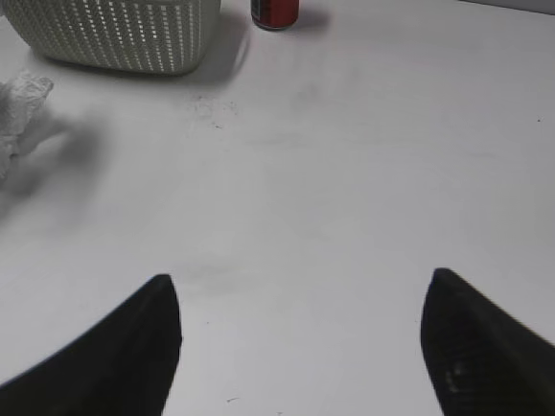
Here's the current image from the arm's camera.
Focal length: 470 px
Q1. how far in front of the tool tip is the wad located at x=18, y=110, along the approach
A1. 12.0 inches.

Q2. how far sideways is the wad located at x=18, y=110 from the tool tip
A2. 9.2 inches left.

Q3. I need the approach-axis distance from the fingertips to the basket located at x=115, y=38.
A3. 14.3 inches.

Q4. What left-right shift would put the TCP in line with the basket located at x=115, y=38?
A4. 6.5 inches left.

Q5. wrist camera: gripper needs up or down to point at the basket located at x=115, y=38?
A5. Up.

